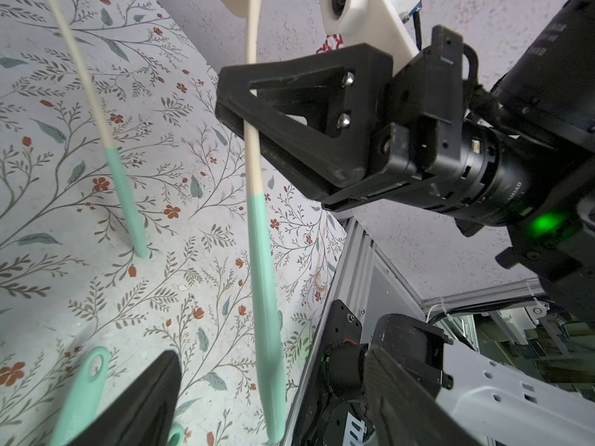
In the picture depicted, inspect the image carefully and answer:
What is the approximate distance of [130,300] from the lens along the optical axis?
227 millimetres

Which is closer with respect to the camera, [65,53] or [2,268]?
[2,268]

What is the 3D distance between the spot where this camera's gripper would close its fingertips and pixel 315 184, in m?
0.080

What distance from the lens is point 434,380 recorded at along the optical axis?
0.247 metres

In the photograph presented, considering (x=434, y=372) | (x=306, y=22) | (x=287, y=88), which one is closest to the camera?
(x=287, y=88)

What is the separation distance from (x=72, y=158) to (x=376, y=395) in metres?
0.319

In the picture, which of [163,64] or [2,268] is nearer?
[2,268]

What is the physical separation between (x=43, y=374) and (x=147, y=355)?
7.0 cm

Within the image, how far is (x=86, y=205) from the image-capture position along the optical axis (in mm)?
231

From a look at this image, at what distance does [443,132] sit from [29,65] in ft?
1.278

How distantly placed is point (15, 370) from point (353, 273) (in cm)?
46.8

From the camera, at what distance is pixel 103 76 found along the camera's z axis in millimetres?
294

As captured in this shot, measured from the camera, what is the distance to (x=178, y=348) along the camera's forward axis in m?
0.240

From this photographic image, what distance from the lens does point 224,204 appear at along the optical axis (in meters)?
0.345

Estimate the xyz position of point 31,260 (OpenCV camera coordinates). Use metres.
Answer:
(-0.221, 0.029, 0.190)

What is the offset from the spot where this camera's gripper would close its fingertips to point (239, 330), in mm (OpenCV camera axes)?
(-62, 70, 197)

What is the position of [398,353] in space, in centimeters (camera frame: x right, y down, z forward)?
(10.3, 12.6, 26.7)

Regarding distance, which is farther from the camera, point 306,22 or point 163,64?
point 306,22

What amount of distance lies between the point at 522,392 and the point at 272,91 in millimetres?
319

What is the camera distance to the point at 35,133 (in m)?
0.223

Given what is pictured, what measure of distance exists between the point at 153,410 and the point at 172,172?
289 mm

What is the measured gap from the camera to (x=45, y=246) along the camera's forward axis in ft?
0.654

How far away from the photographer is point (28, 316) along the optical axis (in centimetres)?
17.8

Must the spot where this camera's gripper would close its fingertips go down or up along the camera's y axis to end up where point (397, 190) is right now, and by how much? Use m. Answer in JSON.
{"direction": "up", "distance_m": 0.065}

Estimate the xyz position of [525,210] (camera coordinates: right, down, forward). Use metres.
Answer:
(0.123, -0.007, 0.145)

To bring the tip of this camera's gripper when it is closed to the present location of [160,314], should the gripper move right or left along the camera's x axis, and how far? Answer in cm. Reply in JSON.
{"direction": "left", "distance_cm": 13.0}

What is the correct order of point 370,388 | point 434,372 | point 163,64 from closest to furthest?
1. point 370,388
2. point 434,372
3. point 163,64
